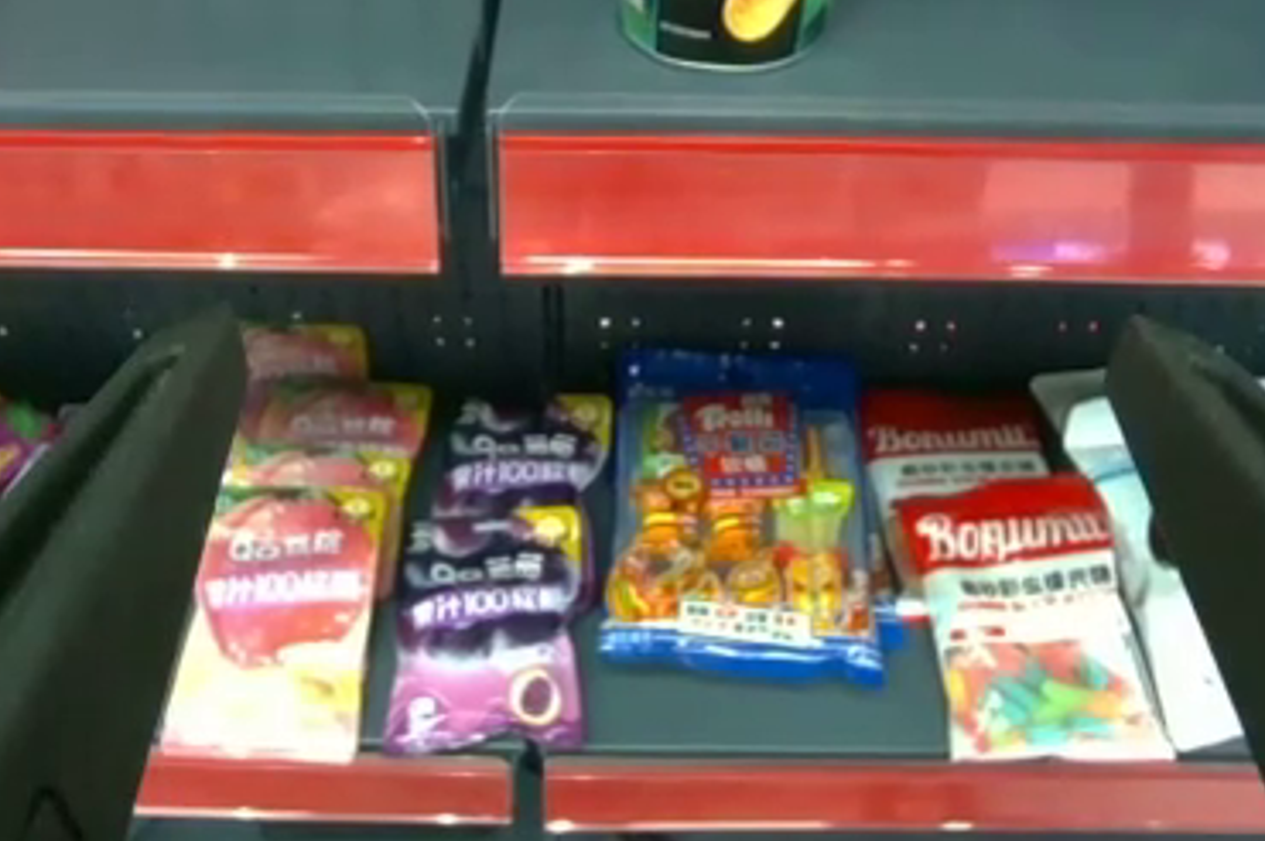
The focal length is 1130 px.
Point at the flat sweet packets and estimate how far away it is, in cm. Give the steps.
Pixel: (743, 572)
Edge pixels: (620, 507), (872, 527)
Size in the image = sqrt((872 - 620)**2 + (527 - 507)**2) = 253 px
Physical size ~ 15.1 cm
Depth = focal length * physical size / size in the image = 1130 * 15.1 / 253 = 67.4 cm
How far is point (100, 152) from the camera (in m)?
0.315
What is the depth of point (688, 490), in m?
0.683
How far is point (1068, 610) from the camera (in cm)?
63.5
